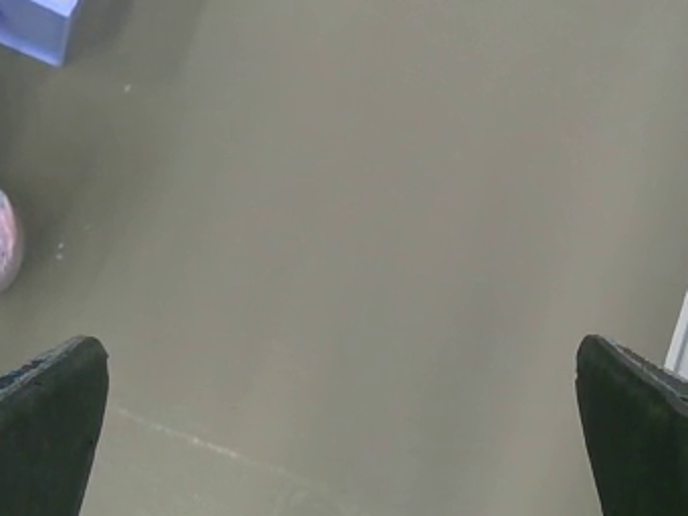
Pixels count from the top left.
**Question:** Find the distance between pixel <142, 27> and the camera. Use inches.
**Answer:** 15.5 inches

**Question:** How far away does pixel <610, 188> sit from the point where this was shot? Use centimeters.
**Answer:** 47.8 centimeters

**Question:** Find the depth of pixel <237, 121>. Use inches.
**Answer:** 16.0 inches

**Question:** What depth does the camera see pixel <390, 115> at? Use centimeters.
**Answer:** 43.4 centimeters

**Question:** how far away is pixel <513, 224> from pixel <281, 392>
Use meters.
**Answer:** 0.164 meters

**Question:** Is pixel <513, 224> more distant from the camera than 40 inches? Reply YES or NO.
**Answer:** NO

